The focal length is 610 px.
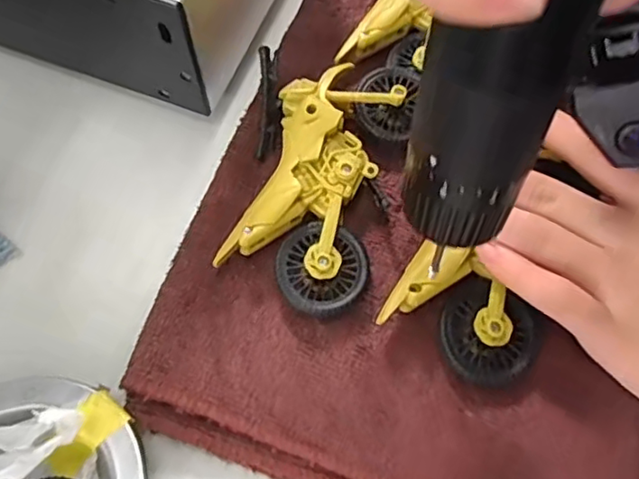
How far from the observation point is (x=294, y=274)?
0.812ft

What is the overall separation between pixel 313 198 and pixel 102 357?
4.10 inches

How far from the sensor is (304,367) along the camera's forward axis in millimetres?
242

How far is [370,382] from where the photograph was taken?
241mm

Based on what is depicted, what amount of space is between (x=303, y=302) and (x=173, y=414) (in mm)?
63

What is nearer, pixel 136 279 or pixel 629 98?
pixel 629 98

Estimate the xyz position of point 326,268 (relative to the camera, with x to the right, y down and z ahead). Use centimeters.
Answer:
(0.3, 1.1, 24.0)

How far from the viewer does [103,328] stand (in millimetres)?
249

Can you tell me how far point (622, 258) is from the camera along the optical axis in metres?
0.228

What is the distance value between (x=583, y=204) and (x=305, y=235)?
0.360 ft

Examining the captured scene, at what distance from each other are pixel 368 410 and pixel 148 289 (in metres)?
0.103

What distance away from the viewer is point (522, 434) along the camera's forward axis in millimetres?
234

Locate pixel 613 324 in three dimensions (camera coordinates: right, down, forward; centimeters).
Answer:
(10.9, 3.1, 22.9)

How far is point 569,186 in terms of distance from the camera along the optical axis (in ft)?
0.782

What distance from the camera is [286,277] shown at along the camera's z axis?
245 millimetres

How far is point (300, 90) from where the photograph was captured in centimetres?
26.3

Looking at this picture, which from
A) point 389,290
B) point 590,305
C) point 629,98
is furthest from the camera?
point 389,290

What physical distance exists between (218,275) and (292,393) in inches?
2.19

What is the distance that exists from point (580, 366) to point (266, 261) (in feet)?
0.432

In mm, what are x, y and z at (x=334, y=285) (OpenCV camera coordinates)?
(6, 18, 246)

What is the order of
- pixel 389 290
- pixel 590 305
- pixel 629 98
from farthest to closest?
pixel 389 290 > pixel 590 305 > pixel 629 98

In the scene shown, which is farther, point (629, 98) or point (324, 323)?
point (324, 323)
